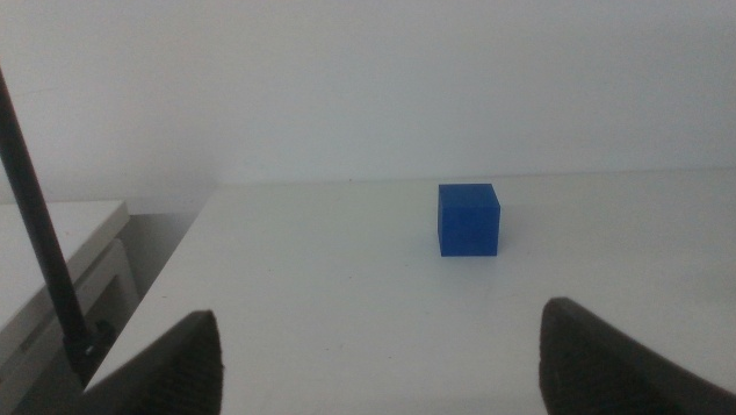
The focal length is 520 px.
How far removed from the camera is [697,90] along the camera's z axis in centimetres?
58.0

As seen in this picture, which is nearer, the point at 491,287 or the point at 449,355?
the point at 449,355

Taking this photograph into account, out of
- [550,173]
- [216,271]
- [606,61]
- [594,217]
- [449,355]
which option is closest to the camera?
[449,355]

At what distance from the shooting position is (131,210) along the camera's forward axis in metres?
0.685

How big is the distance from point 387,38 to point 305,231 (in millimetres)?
227

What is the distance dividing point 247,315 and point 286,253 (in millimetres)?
96

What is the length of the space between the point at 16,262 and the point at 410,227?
0.397 m

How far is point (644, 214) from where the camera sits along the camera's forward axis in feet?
1.744

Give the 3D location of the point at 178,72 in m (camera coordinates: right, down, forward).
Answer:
(-0.215, -0.153, 0.600)

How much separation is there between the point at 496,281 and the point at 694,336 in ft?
0.477

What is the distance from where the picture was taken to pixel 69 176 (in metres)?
0.667

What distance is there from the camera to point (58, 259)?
1.524 ft

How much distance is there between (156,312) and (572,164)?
0.480 m

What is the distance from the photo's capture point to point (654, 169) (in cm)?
62.3

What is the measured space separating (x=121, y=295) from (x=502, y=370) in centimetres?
49.8

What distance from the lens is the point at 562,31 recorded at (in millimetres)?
561

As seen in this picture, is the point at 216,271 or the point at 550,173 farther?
the point at 550,173

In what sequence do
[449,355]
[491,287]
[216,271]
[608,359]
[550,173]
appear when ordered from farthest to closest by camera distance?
[550,173], [216,271], [491,287], [449,355], [608,359]

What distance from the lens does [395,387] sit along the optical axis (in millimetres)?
345

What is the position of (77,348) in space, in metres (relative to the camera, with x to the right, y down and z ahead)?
(-0.270, 0.131, 0.493)

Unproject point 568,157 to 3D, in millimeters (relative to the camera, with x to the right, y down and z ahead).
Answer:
(237, -59, 623)

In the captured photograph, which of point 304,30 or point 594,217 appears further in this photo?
point 304,30

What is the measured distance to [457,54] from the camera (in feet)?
1.890
